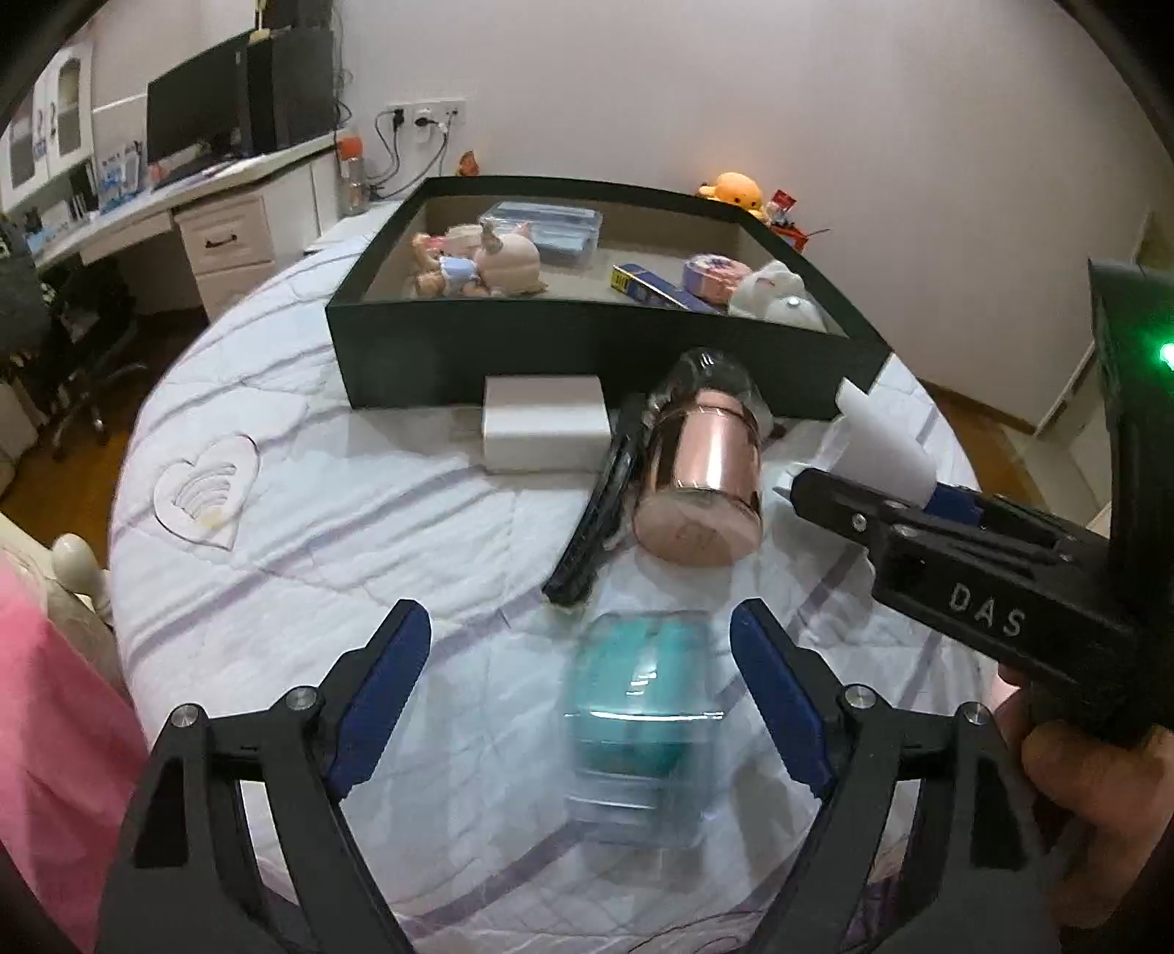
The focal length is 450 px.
Should the operator aim the camera further left or right to frame the dark tray at pixel 405,352 in the middle? left
Which half of the photo would a careless crop have to discard to lose the part of the dark tray at pixel 405,352, left or right? left
